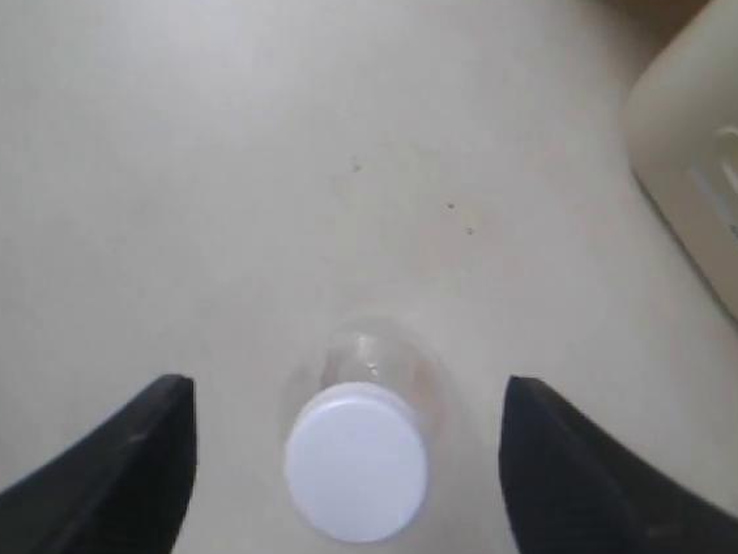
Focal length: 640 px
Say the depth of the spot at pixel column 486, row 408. 0.324 meters
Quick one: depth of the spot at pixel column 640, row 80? 0.295 meters
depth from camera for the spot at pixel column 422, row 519 0.327 meters
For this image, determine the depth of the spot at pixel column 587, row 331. 0.321 meters
